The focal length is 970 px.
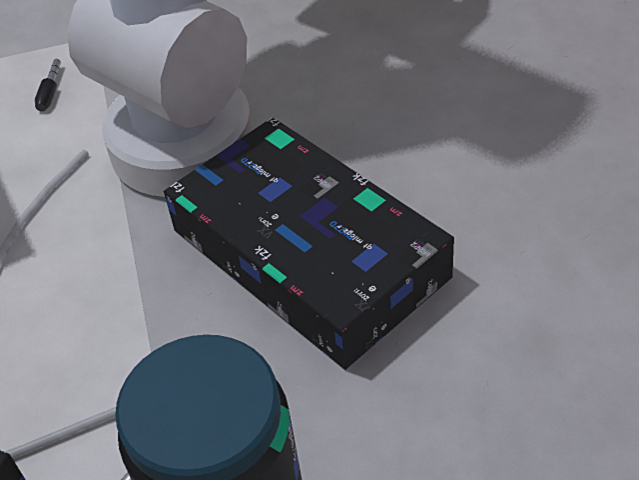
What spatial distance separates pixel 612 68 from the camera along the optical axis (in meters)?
0.75

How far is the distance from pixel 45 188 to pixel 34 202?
0.048ft

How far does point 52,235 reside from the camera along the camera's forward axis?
67.6 cm

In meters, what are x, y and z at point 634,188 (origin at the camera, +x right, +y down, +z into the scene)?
(0.216, -0.035, 0.664)

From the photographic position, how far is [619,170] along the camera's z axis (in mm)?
676

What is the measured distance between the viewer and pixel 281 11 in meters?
0.83

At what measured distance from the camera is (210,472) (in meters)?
0.40

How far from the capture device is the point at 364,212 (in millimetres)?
612

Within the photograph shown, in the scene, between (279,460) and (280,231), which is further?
(280,231)

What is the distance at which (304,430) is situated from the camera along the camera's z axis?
1.832ft

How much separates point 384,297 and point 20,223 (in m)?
0.27

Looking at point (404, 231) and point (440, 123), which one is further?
point (440, 123)

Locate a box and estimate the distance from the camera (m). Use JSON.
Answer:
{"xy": [312, 239], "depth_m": 0.601}

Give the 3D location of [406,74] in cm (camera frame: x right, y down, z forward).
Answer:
(6.9, -13.0, 76.3)

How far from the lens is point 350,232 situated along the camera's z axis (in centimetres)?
60.2

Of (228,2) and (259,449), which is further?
(228,2)

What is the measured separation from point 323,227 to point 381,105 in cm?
17.0

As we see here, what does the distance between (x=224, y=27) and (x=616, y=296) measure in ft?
0.99
